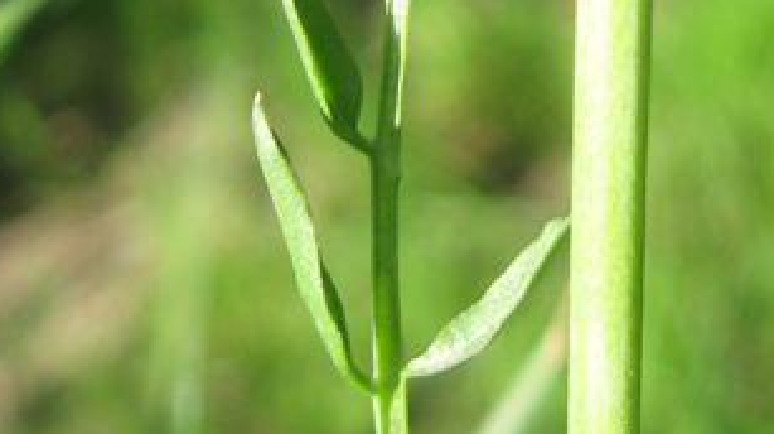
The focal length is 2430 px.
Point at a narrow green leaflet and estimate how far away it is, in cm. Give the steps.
Pixel: (303, 248)
Edge pixels: (255, 99), (366, 392)
Apparent span = √((366 - 255)² + (392 - 99)²) = 313 px
Actual span ≈ 1.4 cm
Distance from the camera = focal length × actual span / apparent span = 2430 × 1.4 / 313 = 10.9 cm
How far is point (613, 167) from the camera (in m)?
0.095
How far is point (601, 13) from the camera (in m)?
0.095
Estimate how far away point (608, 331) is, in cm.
9.7
